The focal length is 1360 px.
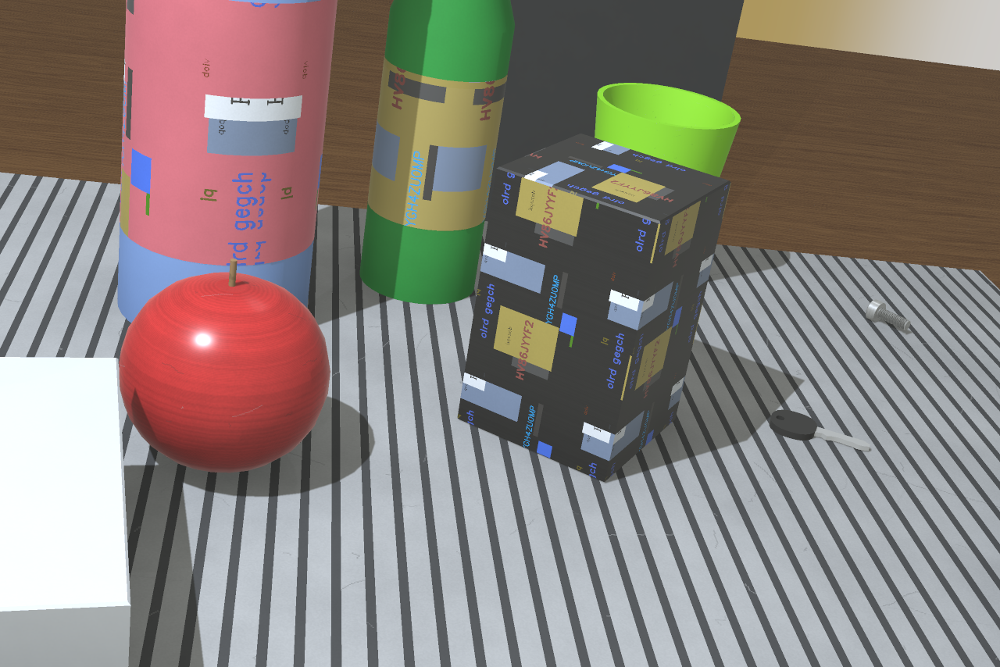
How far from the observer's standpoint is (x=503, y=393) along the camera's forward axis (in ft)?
1.852

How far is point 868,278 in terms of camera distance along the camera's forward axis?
807mm

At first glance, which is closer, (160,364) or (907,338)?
(160,364)

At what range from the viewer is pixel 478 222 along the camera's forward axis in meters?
0.678

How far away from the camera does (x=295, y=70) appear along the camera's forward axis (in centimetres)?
56.6

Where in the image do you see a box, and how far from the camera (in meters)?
(589, 300), 0.529 meters

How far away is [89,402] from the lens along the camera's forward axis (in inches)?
17.54

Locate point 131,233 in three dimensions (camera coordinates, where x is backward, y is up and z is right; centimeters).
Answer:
(-59.9, 4.4, -16.2)

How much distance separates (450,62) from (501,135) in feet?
6.911

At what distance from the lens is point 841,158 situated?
381.6 centimetres

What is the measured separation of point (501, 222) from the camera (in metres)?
0.539

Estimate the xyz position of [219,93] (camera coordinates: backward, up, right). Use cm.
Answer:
(-55.6, 9.8, -11.4)

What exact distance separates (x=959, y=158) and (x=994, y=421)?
3.566 meters

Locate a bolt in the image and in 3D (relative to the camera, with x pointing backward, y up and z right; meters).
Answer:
(881, 312), at (-0.743, 0.011, 0.208)

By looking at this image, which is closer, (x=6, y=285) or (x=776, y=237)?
(x=6, y=285)

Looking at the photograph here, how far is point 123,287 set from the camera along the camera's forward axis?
2.020 feet

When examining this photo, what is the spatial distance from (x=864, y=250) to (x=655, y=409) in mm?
2707

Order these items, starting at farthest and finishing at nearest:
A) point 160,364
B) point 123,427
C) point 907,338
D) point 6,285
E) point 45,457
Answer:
point 907,338, point 6,285, point 123,427, point 160,364, point 45,457

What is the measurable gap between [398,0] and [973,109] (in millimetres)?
4307
